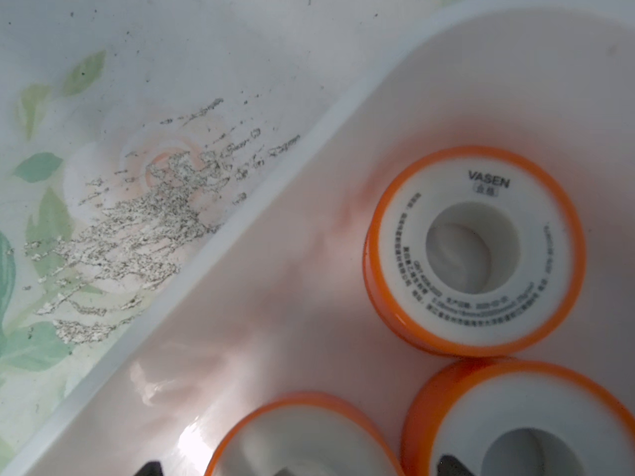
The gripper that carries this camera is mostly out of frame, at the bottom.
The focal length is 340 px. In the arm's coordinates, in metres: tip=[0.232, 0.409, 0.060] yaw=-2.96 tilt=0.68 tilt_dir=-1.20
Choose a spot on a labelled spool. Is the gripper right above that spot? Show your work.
Labelled spool: at (474, 252)
Spot straight below the gripper: (300, 455)
Gap right in the picture ≈ 0.068 m
Gap up in the picture ≈ 0.069 m
Picture right, in the arm's axes = (cos(yaw), sin(yaw)) = (cos(-2.96), sin(-2.96)) = (-0.984, -0.181)
Picture up, in the arm's axes = (-sin(yaw), cos(yaw)) = (0.181, -0.984)
Move = gap right × picture right + gap up × picture up = 0.068 × (-0.984, -0.181) + 0.069 × (0.181, -0.984) = (-0.054, -0.080) m
Target = tip + move = (0.232, 0.409) + (-0.054, -0.080) = (0.178, 0.329) m
Distance to move = √((-0.054)² + (-0.080)²) = 0.097 m
Lined up (within 0.02 m)? 0.097 ≥ 0.02, so no
